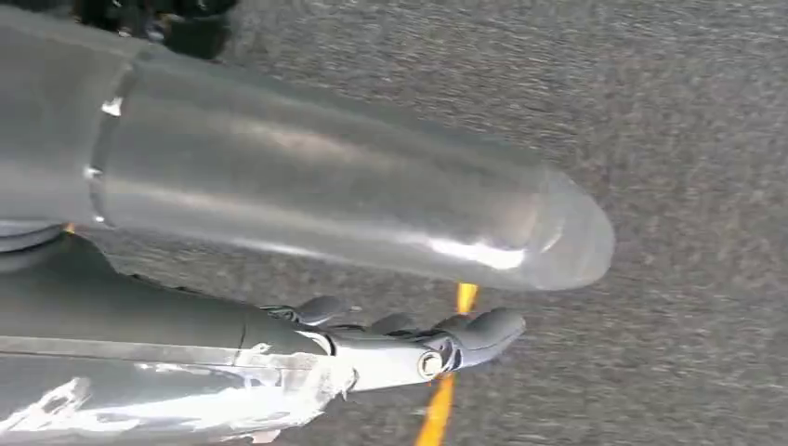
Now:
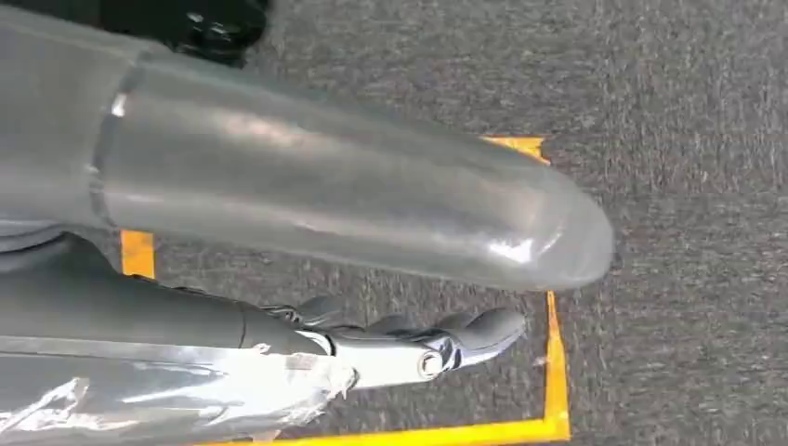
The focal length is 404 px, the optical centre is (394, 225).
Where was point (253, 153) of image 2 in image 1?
moved
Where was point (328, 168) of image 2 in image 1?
moved
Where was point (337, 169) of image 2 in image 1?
moved
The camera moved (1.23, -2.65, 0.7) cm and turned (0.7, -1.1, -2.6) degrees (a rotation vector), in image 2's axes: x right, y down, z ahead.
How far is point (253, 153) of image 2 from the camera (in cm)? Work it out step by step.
Same point in image 1: it moved, so can't triangulate
Estimated depth ≈ 4.7 cm
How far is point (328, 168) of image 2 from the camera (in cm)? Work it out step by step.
Same point in image 1: it moved, so can't triangulate
Estimated depth ≈ 4.9 cm
